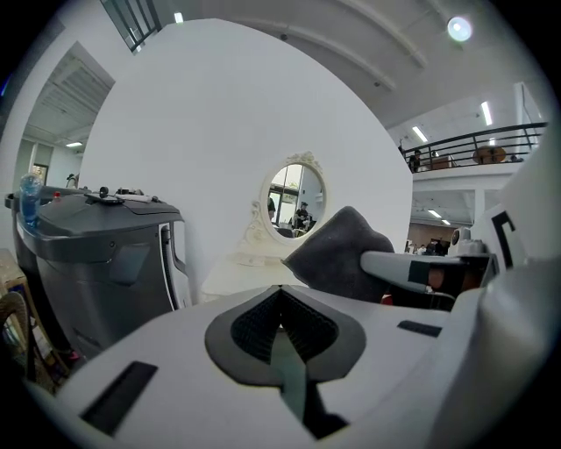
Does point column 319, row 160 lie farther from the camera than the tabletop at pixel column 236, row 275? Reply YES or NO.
YES
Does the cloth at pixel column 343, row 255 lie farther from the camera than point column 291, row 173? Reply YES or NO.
NO
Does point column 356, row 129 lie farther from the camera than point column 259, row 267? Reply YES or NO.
YES
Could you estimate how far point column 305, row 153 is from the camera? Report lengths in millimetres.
~902mm
